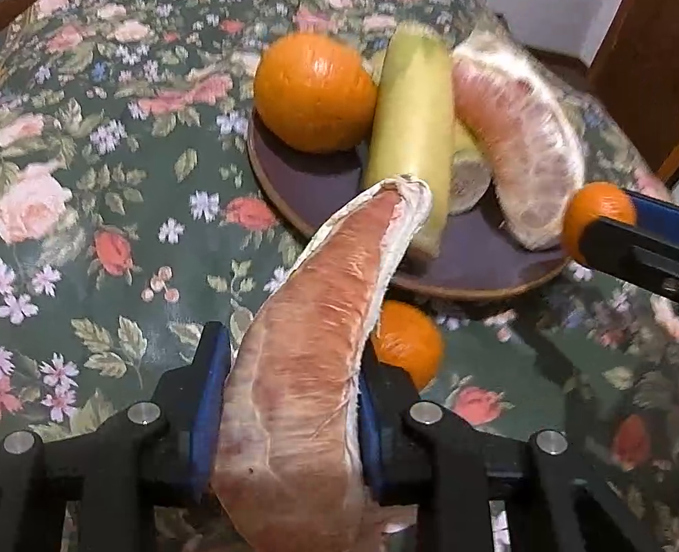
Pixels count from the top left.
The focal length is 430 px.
**Need depth of the surface at (212, 371) from the camera.**
By my estimate, the surface at (212, 371) is 9.8 cm from the camera.

**Estimate depth: the pink pomelo wedge seen at (321, 352).**
From the viewpoint of this photo, the pink pomelo wedge seen at (321, 352) is 9.7 cm away.

**i need the depth for the brown plate seen at (480, 256)**
The camera's distance to the brown plate seen at (480, 256) comes out to 19.4 cm.

**I'd like the distance from the camera to the surface at (86, 440).**
By my estimate, the surface at (86, 440) is 7.0 cm from the camera.

**How far does the surface at (438, 34) lie from the point of view of this shot?**
The surface at (438, 34) appears at a camera distance of 36.0 cm.

**How far from the surface at (86, 440) is the brown plate seen at (480, 256)?**
Taking depth into account, the brown plate seen at (480, 256) and the surface at (86, 440) are 17.5 cm apart.

